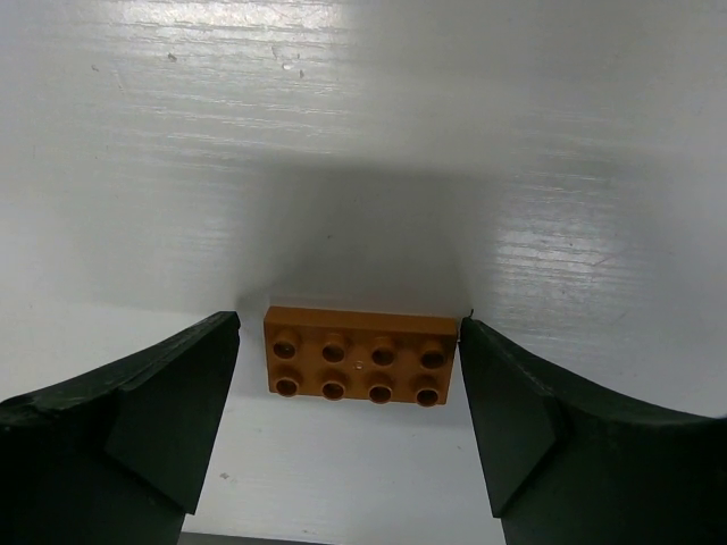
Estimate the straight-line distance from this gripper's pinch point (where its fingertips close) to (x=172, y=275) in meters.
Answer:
0.061

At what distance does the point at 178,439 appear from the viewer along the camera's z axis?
4.15 inches

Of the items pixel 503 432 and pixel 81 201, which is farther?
pixel 81 201

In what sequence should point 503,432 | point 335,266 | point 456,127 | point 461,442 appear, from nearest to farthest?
1. point 503,432
2. point 456,127
3. point 335,266
4. point 461,442

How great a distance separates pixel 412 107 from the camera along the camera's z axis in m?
0.120

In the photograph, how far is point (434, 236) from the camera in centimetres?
13.7

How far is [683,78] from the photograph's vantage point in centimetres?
11.3

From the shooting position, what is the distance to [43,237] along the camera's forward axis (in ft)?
0.480

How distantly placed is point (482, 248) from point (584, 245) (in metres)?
0.031

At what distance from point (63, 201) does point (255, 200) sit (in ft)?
0.204

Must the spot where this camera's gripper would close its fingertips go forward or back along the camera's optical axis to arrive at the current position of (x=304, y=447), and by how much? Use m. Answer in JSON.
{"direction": "forward", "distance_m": 0.037}

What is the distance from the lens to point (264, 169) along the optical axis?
5.15 inches

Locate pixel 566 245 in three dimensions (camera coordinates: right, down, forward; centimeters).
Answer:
(6.2, -0.9, 13.6)

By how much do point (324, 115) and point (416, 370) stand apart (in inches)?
3.39

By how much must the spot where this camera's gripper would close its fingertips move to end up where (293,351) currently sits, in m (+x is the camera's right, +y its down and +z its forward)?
(-0.017, 0.009, 0.001)

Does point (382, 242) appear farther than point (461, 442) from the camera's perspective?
No

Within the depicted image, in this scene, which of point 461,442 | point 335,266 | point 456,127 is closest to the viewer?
point 456,127

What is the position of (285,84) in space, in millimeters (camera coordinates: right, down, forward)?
(-21, -52, 119)

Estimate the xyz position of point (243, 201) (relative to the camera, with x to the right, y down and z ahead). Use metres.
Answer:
(-0.036, -0.023, 0.136)

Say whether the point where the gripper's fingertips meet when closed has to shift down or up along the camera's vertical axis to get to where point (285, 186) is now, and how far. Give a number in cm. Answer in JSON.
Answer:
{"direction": "up", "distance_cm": 4.3}

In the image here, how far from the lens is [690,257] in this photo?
0.135 meters

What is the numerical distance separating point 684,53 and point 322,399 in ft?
0.505

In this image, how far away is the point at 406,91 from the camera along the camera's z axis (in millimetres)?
118

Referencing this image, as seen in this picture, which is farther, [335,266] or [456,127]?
[335,266]

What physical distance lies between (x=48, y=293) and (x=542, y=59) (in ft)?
0.573

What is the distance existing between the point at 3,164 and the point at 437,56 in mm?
133

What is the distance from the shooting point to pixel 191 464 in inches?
4.43
